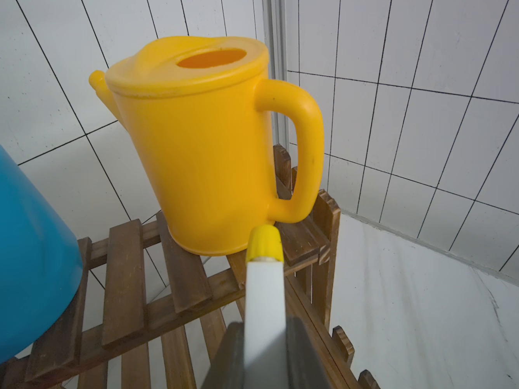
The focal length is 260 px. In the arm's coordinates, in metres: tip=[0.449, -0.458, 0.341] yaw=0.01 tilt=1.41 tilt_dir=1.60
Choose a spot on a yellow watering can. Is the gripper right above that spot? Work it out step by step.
Yellow watering can: at (192, 95)
Spot straight below the gripper: (253, 329)
Gap right in the image ~ -0.021 m
Gap up in the image ~ 0.068 m
Image right, in the arm's axes = (cos(yaw), sin(yaw)) = (cos(0.01), sin(0.01)) = (1.000, 0.010)
Image up, in the arm's axes = (-sin(yaw), cos(yaw)) = (-0.010, 1.000)
Move = gap right * image right + gap up * image up = -0.021 * (1.000, 0.010) + 0.068 * (-0.010, 1.000) = (-0.022, 0.068) m
Target = tip + move = (0.449, -0.458) + (-0.022, 0.068) = (0.427, -0.390) m
Distance to move = sqrt((-0.022)**2 + 0.068**2) = 0.071 m
Lined up (within 0.02 m)? 0.071 >= 0.02, so no
